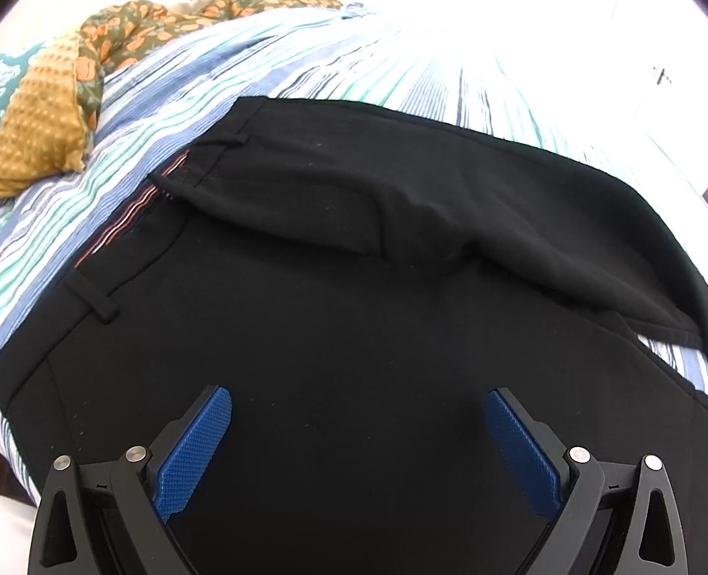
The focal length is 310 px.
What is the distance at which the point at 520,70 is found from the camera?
0.647 metres

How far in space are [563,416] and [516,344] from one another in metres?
0.043

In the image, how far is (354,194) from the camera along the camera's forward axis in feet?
0.545

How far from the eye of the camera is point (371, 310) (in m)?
0.134

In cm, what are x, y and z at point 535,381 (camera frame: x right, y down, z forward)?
(8.4, 4.2, 11.8)

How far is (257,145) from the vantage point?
0.673 ft

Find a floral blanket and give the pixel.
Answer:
(171,18)

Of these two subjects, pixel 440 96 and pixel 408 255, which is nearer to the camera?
pixel 408 255

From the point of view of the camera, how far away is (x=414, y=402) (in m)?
0.110

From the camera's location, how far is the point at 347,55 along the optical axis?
1.313 feet

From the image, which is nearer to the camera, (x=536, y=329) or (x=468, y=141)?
(x=536, y=329)

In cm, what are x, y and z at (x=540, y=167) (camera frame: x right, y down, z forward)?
(18.0, -11.9, 24.0)

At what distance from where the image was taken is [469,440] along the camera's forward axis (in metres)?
0.101

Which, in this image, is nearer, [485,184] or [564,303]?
[564,303]

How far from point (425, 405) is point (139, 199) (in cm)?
22.9

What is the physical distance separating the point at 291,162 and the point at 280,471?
0.571 ft

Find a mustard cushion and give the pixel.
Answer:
(37, 137)

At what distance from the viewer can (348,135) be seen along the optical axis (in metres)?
0.229

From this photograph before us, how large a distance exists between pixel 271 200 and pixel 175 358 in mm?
100
